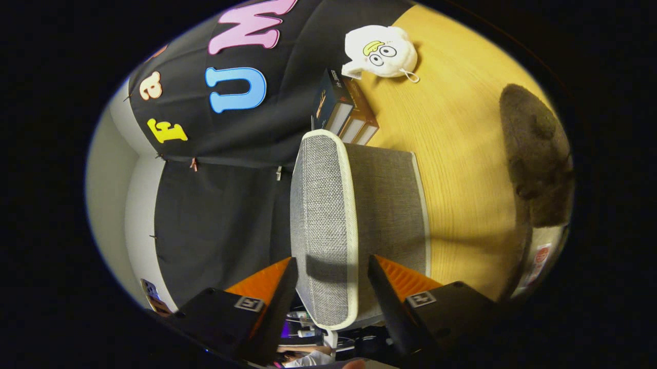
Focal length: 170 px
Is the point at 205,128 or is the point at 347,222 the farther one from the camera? point at 205,128
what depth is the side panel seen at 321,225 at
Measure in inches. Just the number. 5.5
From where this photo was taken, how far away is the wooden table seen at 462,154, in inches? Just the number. 6.4
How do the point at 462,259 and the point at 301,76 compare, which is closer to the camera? point at 462,259
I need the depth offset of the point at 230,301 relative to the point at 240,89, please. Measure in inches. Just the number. -18.6
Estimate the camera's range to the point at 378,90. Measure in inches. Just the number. 13.0
